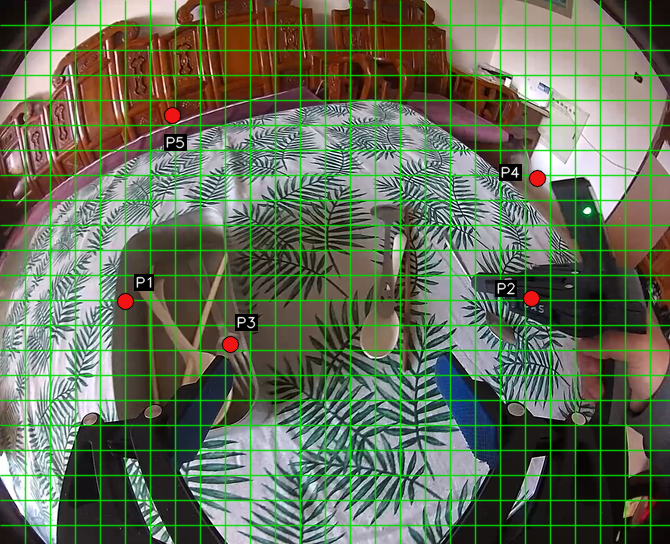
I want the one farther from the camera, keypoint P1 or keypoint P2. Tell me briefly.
Keypoint P1.
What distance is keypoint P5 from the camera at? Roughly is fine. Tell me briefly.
Maybe 31in.
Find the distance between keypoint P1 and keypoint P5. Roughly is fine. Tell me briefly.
44in or so.
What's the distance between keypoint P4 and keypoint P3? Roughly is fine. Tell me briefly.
Around 78in, point to point.
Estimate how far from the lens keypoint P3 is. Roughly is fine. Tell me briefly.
It's about 8in away.
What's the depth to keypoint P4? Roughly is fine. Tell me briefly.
I'd say 49in.
